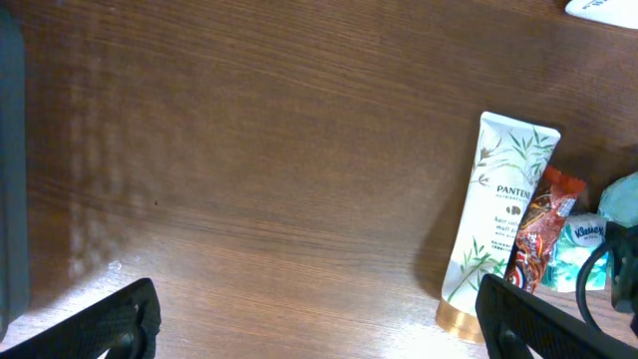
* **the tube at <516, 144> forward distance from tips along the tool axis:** 21.0 centimetres
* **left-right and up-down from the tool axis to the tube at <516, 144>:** right: 18.1 centimetres / down: 2.8 centimetres
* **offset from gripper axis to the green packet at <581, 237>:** right: 24.8 centimetres / down: 11.0 centimetres
